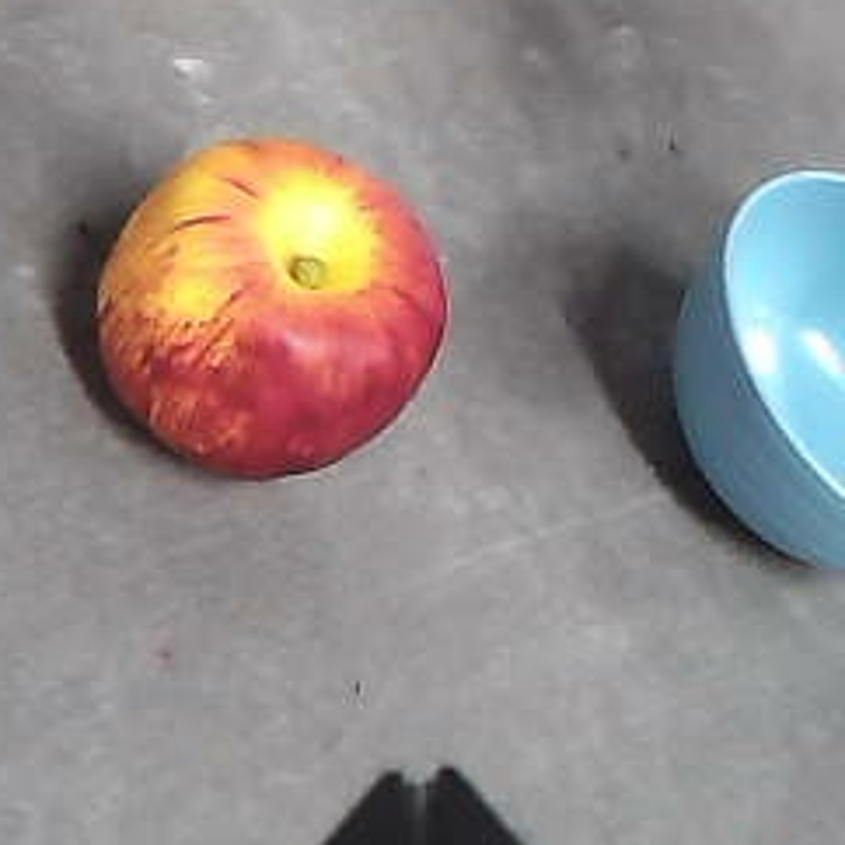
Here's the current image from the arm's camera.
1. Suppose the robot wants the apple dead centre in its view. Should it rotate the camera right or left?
left
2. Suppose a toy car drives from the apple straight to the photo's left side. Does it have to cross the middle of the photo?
no
